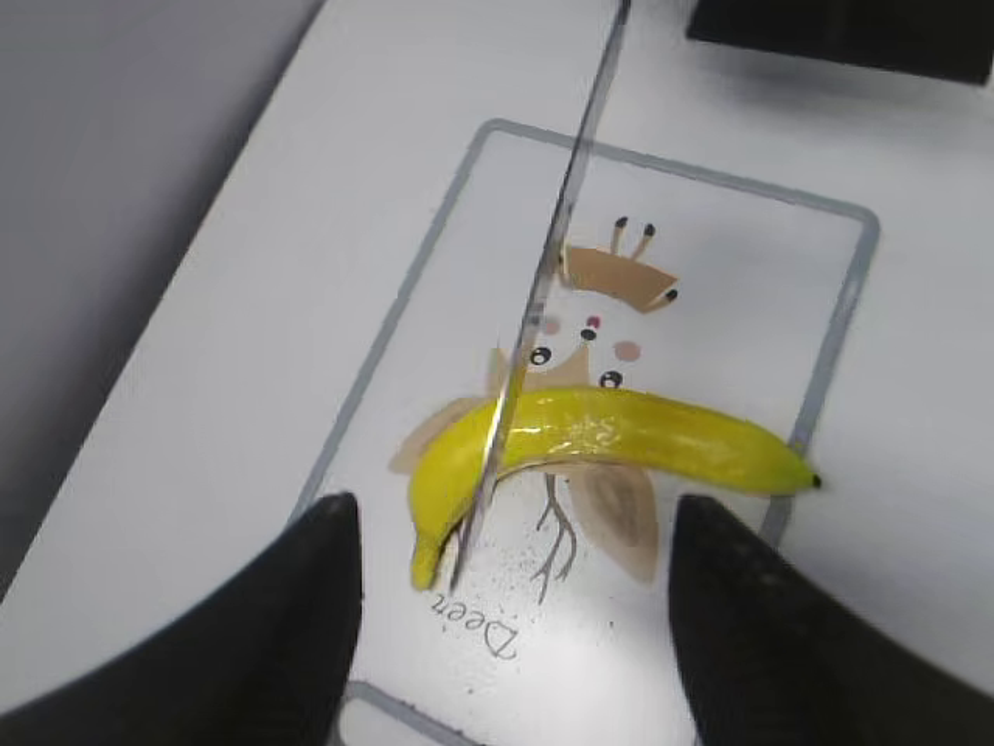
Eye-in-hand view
fingertip approach distance the board seen at (761,311): 253 millimeters
the board seen at (761,311) side relative to gripper (left/right): Right
